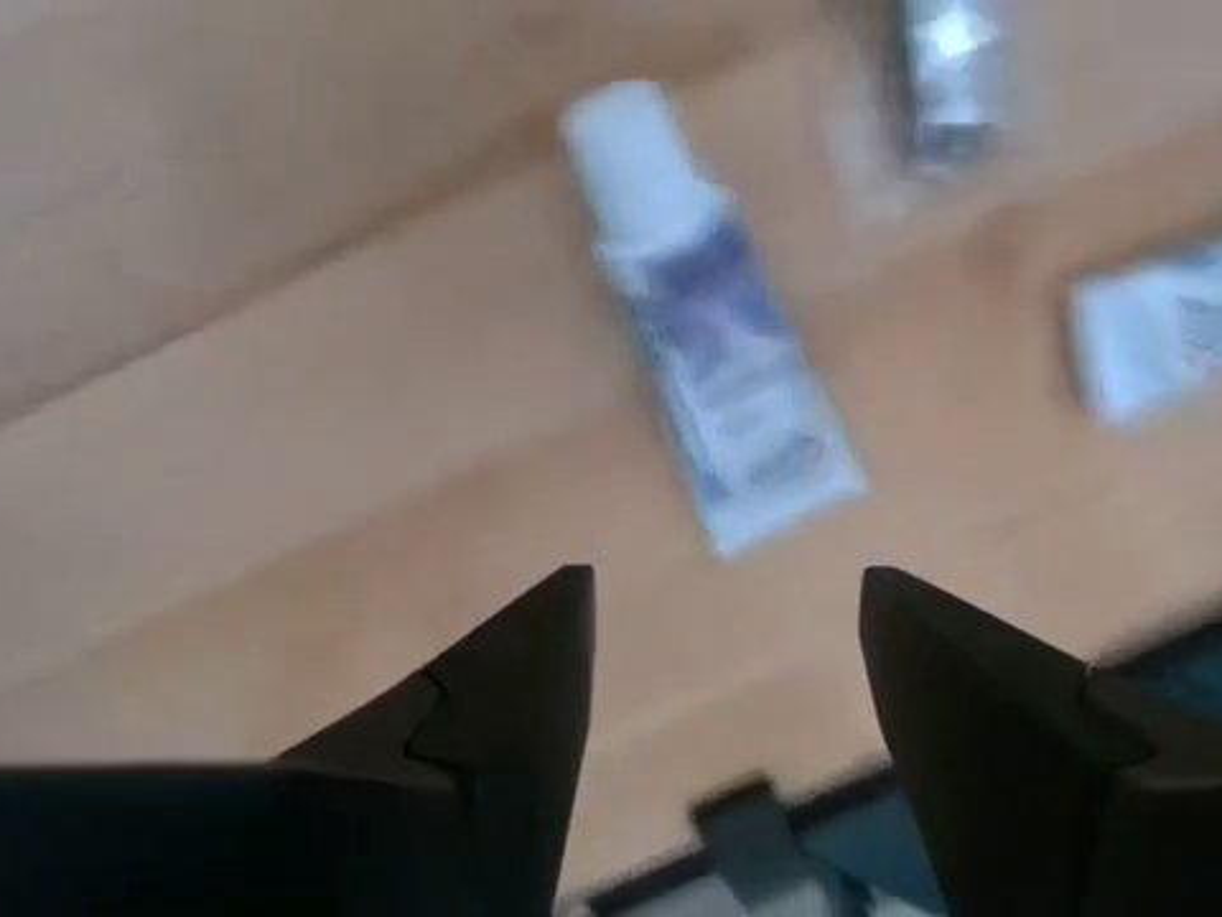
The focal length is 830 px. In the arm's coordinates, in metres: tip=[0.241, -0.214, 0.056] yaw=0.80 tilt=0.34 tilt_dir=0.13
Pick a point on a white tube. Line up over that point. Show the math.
White tube: pixel (709, 360)
Where the gripper would land: (620, 390)
Error right in the picture ≈ 0.014 m
Error up in the picture ≈ 0.010 m
Picture right, in the arm's axes = (cos(yaw), sin(yaw)) = (cos(0.80), sin(0.80)) = (0.697, 0.717)
Picture up, in the arm's axes = (-sin(yaw), cos(yaw)) = (-0.717, 0.697)
Move = error right × picture right + error up × picture up = 0.014 × (0.697, 0.717) + 0.010 × (-0.717, 0.697) = (0.003, 0.017) m
New position = tip + move = (0.241, -0.214) + (0.003, 0.017) = (0.244, -0.197) m
Length of the move = √(0.003² + 0.017²) = 0.017 m
Lined up to begin with (within 0.02 m)? 0.017 < 0.02, so yes
